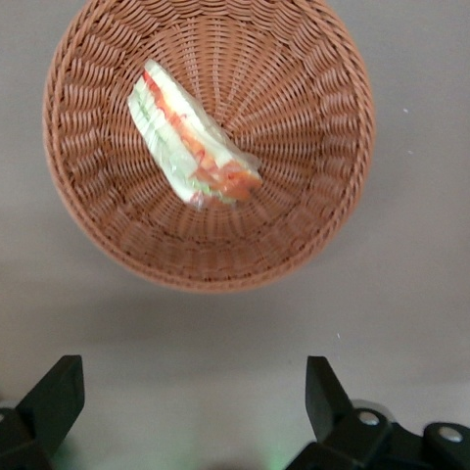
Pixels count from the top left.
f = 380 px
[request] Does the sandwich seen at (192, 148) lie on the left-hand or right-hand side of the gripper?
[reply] left
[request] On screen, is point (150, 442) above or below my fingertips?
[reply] below
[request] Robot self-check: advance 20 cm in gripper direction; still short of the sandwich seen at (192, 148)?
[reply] nope
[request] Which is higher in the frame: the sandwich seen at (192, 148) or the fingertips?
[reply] the sandwich seen at (192, 148)
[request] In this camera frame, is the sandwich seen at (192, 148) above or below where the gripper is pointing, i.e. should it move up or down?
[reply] up
